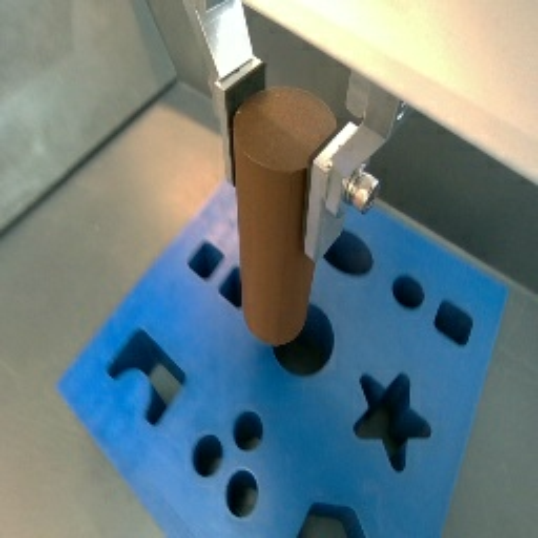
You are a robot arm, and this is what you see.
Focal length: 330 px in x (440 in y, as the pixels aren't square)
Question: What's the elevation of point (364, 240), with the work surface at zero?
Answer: approximately 5.0 cm

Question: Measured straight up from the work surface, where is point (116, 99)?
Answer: approximately 1.9 cm

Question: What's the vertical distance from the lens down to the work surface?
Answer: approximately 25.7 cm

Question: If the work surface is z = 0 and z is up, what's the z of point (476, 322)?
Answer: approximately 5.0 cm

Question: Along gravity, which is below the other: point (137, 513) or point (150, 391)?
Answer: point (137, 513)

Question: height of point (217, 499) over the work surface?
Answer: approximately 5.1 cm

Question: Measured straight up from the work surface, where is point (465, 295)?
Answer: approximately 5.0 cm

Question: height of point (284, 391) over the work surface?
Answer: approximately 5.1 cm

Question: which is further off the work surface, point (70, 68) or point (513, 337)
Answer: point (70, 68)

